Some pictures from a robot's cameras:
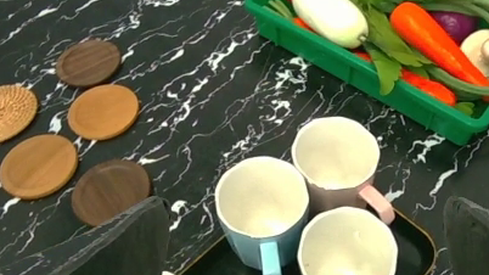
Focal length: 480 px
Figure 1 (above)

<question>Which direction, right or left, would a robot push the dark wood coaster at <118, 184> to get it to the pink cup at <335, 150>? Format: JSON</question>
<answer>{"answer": "right"}</answer>
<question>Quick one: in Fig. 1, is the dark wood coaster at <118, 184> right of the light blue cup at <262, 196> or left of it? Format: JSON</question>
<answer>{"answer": "left"}</answer>
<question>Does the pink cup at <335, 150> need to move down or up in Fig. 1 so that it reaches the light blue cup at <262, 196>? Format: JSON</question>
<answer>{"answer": "down"}</answer>
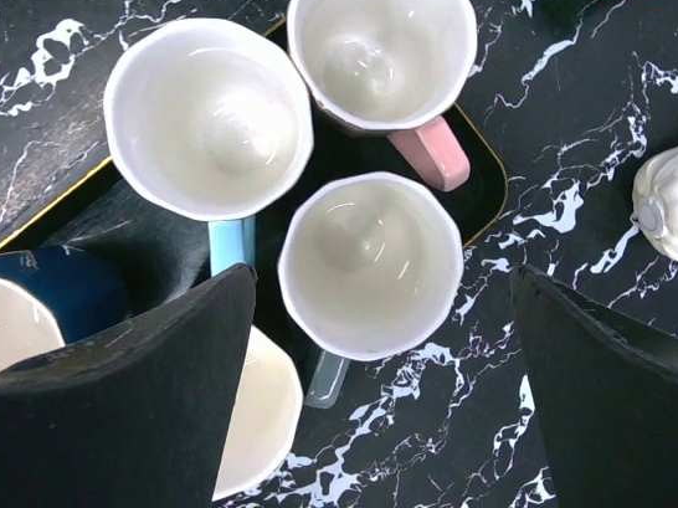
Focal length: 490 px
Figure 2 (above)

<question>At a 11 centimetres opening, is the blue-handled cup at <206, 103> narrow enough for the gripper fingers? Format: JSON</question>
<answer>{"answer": true}</answer>
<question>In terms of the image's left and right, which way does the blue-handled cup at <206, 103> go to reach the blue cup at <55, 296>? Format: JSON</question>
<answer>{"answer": "left"}</answer>
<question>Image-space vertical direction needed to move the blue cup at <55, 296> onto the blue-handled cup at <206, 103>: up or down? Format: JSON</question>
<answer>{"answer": "up"}</answer>
